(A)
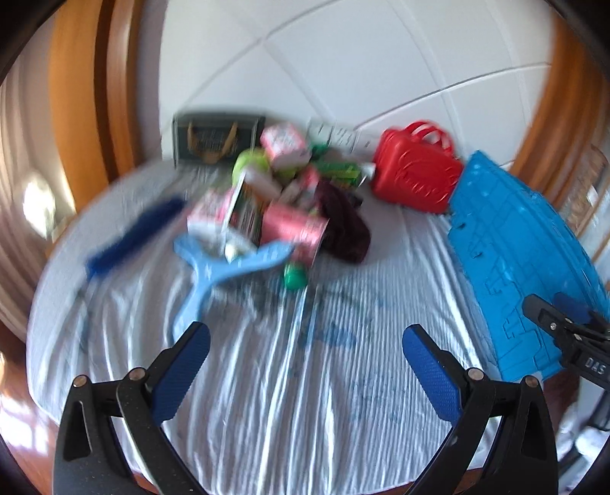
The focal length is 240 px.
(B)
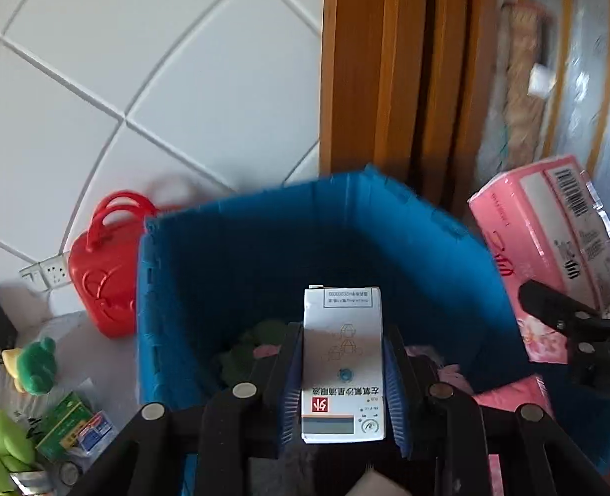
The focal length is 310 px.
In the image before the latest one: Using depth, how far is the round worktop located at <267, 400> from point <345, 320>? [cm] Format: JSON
{"result_cm": 19.3}
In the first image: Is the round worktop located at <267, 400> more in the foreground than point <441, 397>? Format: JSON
{"result": false}
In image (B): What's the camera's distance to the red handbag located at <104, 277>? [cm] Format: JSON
{"result_cm": 50.0}
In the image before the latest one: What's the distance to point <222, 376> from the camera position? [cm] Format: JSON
{"result_cm": 29.4}
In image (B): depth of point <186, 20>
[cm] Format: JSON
{"result_cm": 46.0}
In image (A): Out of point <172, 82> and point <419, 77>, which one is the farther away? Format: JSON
{"result": "point <172, 82>"}
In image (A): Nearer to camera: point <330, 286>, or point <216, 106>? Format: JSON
{"result": "point <330, 286>"}
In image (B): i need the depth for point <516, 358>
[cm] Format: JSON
{"result_cm": 29.8}
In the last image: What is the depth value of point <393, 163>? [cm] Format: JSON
{"result_cm": 68.3}
